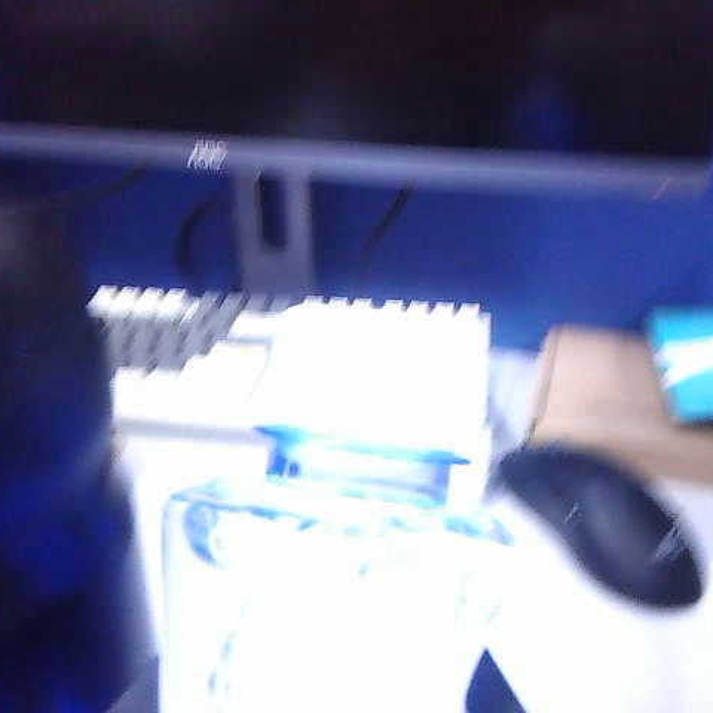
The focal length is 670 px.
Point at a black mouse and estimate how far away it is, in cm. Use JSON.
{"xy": [609, 520], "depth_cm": 32.6}
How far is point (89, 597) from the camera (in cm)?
9.8
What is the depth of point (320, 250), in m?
0.582
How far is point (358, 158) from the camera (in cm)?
42.0
